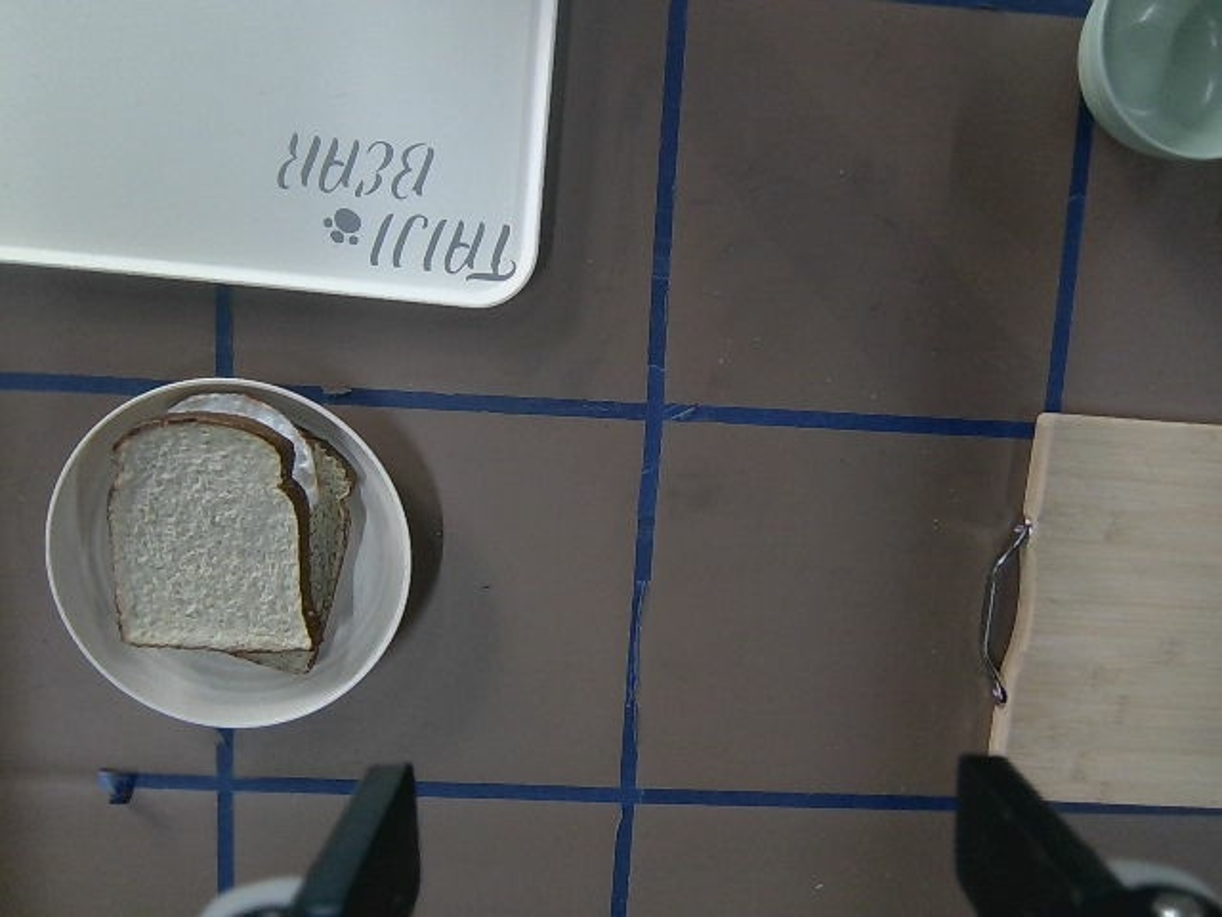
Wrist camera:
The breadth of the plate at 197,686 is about 20 cm.
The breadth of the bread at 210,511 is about 11 cm.
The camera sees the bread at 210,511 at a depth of 46 cm.
